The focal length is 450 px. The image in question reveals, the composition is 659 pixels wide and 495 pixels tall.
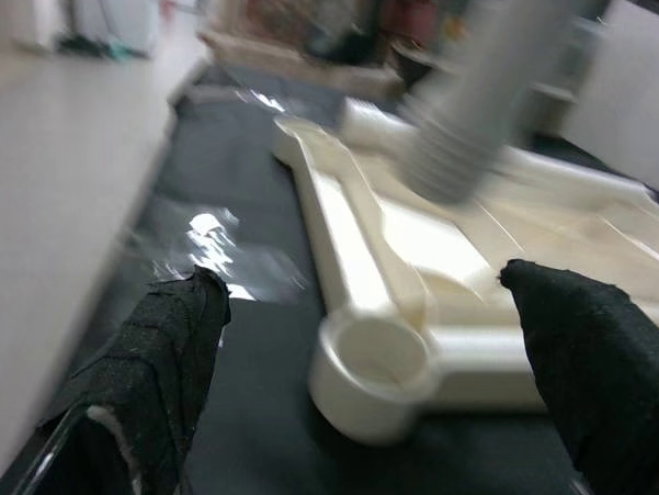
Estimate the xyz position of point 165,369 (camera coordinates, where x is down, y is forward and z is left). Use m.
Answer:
(0.019, 0.070, 0.026)

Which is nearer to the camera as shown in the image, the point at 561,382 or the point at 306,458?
the point at 561,382

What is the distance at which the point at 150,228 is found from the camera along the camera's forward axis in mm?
334

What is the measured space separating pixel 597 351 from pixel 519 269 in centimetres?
3.1

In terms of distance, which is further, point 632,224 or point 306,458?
point 632,224

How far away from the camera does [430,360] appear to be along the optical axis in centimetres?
20.9

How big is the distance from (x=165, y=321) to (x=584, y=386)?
0.072m

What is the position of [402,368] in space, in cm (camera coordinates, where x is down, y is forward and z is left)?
(5.9, 21.9, -3.6)

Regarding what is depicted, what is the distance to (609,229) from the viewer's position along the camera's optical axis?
0.478m

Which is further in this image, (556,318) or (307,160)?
(307,160)

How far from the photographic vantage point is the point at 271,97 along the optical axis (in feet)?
2.349

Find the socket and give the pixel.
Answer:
(373, 358)

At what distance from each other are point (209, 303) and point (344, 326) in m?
0.141

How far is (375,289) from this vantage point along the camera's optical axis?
0.921 ft

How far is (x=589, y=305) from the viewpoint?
0.256 feet

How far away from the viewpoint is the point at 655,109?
84.8 centimetres

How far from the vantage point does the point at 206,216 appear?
36.3 centimetres

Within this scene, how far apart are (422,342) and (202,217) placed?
0.220 metres
